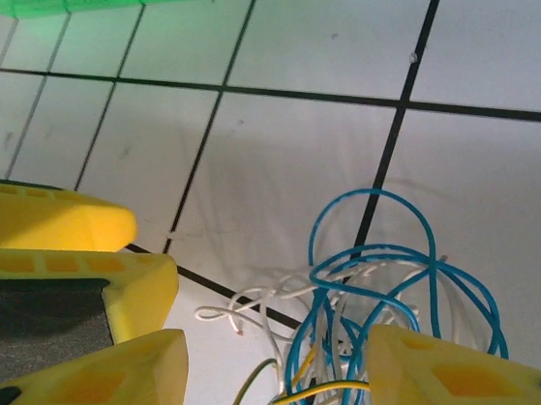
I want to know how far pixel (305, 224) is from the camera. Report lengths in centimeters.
16.7 cm from the camera.
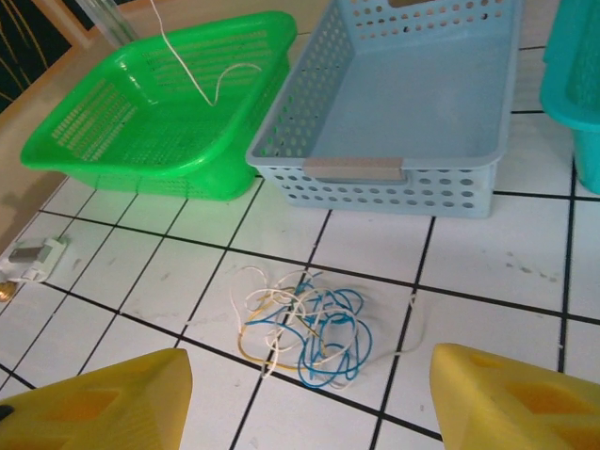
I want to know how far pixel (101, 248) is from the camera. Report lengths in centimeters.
48.1 cm from the camera.
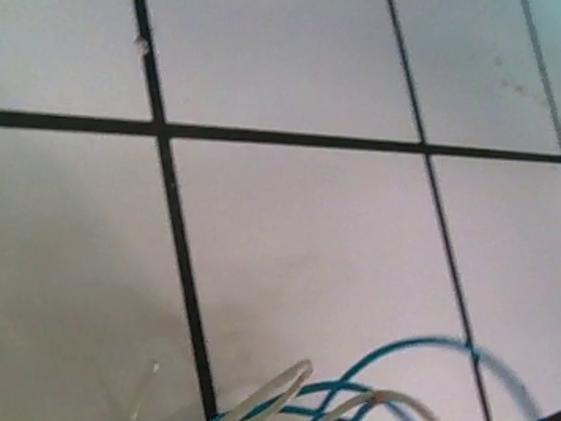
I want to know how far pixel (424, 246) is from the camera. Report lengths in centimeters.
19.8 cm from the camera.
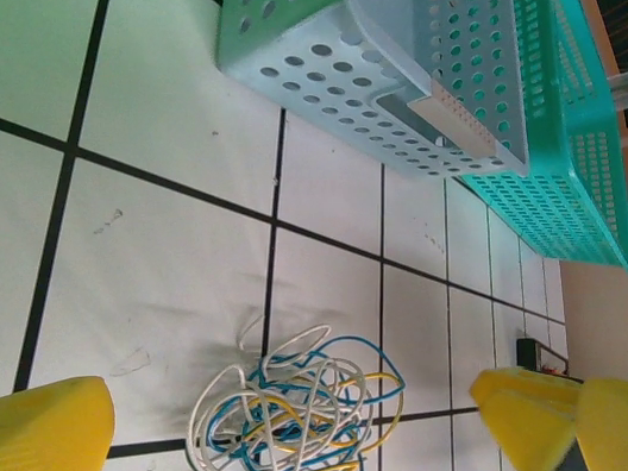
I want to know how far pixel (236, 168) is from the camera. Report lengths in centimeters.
22.3 cm from the camera.
